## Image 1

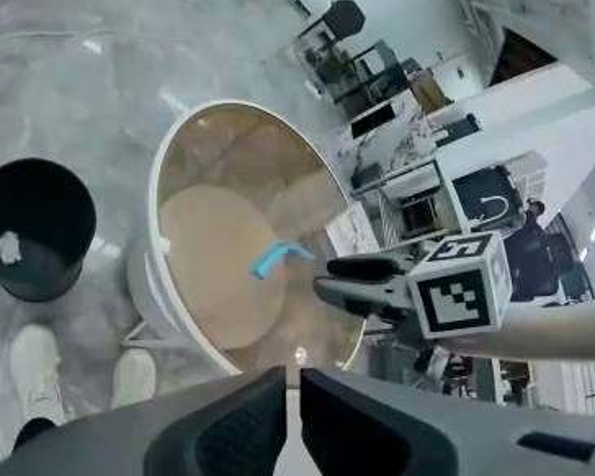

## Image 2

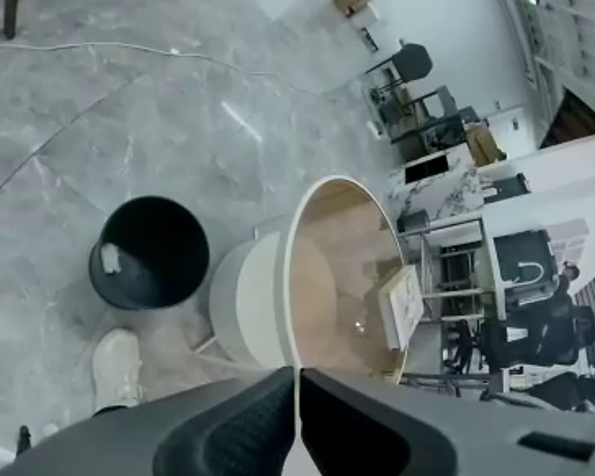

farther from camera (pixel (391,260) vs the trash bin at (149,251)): pixel (391,260)
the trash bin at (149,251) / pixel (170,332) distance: 0.23 m
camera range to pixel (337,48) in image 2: 2.27 m
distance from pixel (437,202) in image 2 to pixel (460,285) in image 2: 0.79 m
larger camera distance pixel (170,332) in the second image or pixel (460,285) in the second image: pixel (460,285) in the second image
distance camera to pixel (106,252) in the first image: 0.55 m
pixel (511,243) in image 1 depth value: 1.50 m
